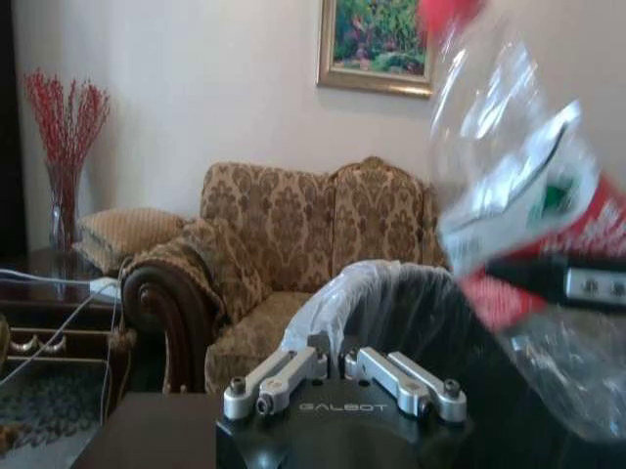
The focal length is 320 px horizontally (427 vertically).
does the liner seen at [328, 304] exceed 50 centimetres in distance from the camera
no

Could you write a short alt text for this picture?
A robot gripper in a living room with a patterned sofa, with a blurry plastic bottle held near a dark bin.

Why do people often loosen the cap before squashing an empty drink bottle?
Loosening the cap lets the trapped air escape so the bottle can be flattened easily.

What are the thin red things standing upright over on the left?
They are decorative red branches standing in a clear vase.

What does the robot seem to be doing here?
It seems to be throwing an empty plastic bottle into a lined trash bin.

